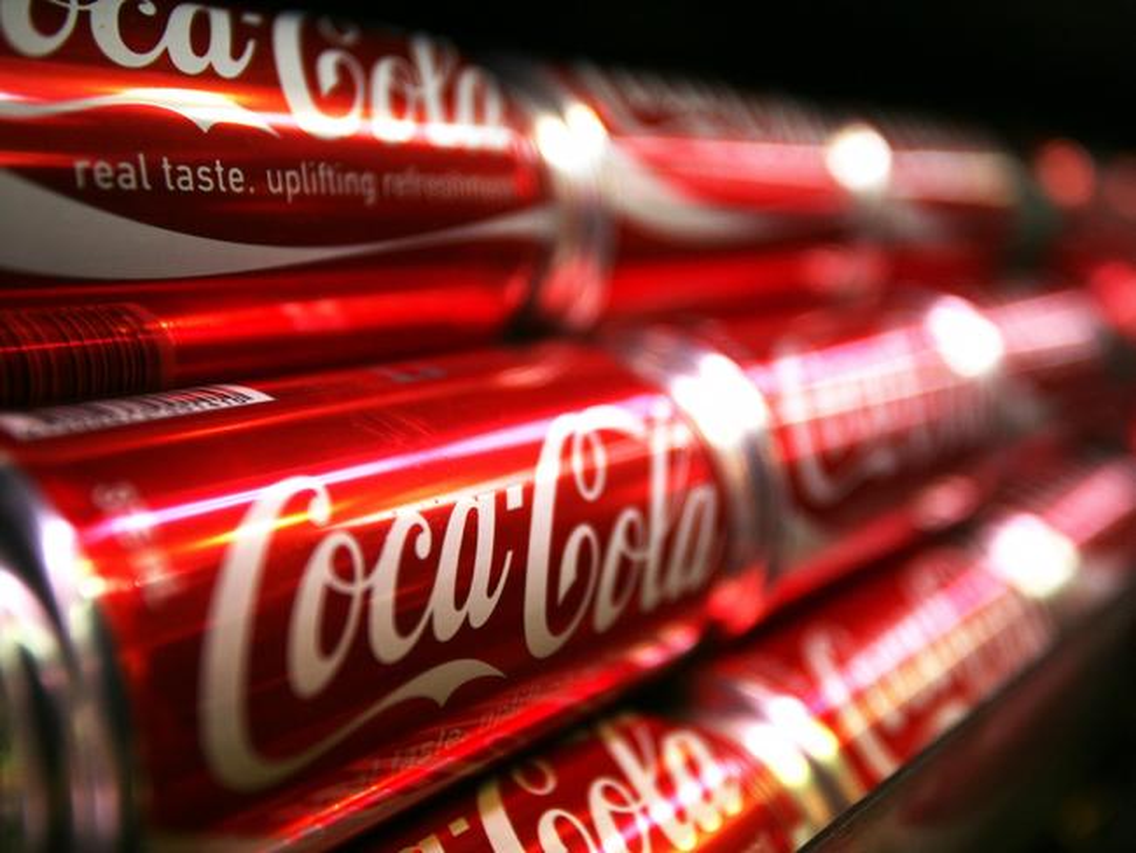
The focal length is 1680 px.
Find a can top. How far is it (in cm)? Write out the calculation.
Location: (731, 455)
Endpoints: (682, 332), (762, 612)
Size in the image = √((762 − 682)² + (612 − 332)²) = 291 px
Physical size ≈ 5.2 cm
Distance = focal length × physical size ÷ size in the image = 1680 × 5.2 ÷ 291 = 30.0 cm
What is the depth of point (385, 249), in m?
0.27
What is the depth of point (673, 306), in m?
0.34
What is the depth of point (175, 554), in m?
0.22
